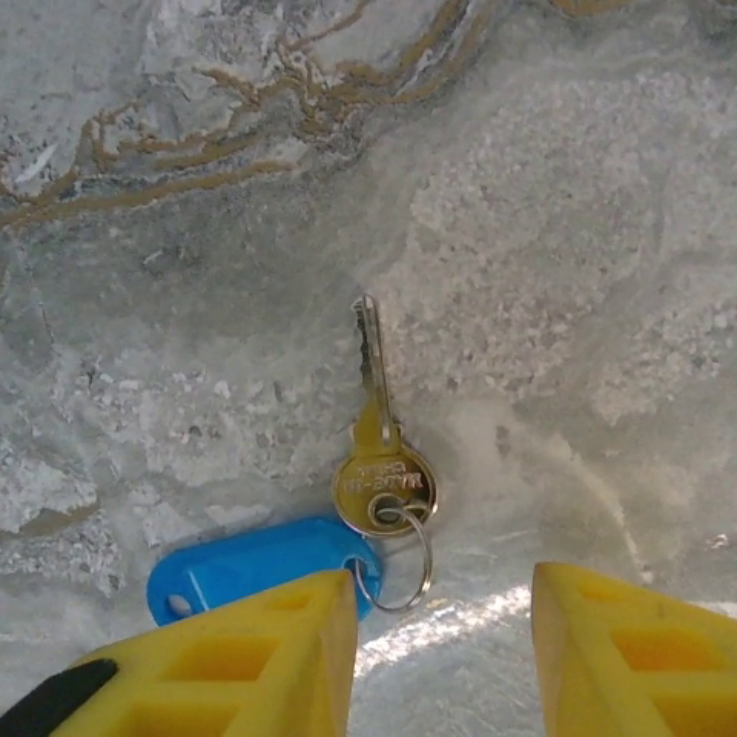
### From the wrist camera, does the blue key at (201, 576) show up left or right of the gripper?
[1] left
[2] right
[1] left

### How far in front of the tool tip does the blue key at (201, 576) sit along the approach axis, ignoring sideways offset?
0.016 m

